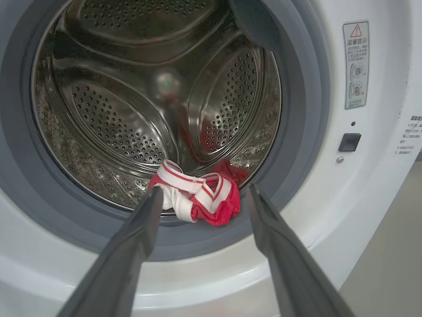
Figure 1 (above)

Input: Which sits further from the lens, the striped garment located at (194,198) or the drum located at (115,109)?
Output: The drum
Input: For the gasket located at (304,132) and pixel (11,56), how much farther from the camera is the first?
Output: About 0.063 m
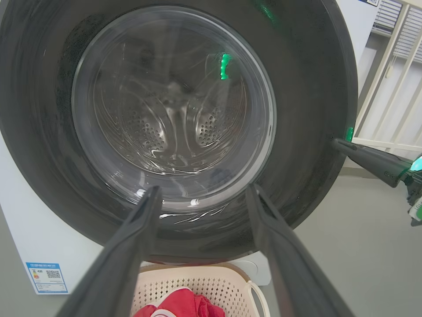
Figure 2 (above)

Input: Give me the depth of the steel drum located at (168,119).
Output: About 0.394 m
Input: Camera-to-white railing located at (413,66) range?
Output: About 1.395 m
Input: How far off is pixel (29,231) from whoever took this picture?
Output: About 0.404 m
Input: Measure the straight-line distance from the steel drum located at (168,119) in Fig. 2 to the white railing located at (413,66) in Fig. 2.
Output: About 1.842 m
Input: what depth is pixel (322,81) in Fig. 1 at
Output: About 0.208 m
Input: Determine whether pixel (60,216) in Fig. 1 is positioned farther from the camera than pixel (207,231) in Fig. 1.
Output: Nope
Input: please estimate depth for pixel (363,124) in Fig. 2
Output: About 1.657 m
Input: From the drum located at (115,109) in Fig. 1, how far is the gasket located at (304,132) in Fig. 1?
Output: About 0.468 m
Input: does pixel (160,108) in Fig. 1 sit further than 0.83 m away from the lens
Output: Nope
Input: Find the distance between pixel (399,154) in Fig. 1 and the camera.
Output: About 0.247 m
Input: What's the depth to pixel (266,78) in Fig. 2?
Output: About 0.334 m
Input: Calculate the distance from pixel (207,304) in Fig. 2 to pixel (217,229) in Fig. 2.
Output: About 0.212 m
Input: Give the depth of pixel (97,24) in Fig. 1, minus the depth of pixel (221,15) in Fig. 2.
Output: 0.163 m
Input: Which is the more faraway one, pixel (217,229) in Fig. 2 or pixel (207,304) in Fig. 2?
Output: Pixel (207,304) in Fig. 2
